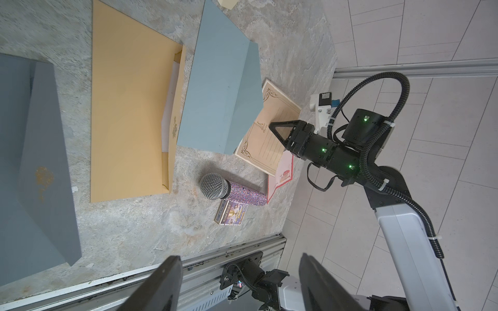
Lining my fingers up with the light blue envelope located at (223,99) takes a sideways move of 35 millimeters to the left.
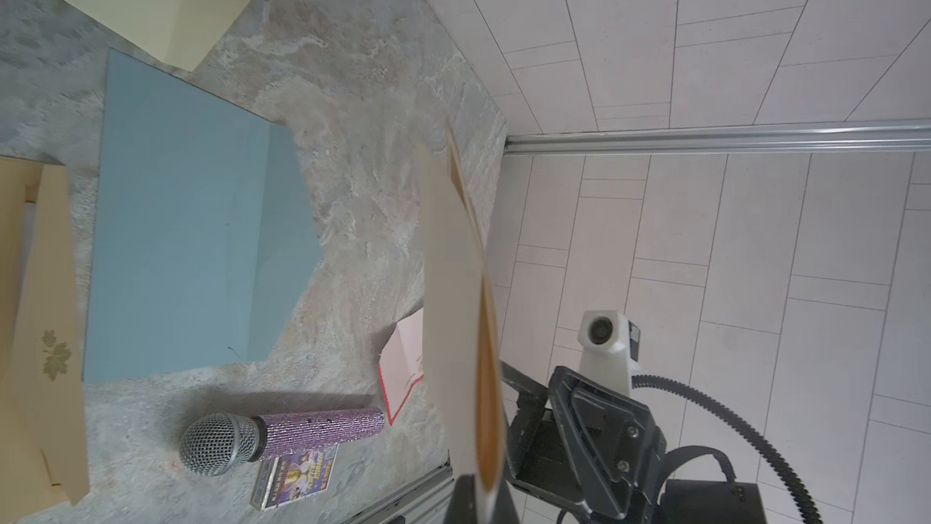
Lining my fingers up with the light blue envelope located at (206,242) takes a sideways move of 240 millimeters to the left.
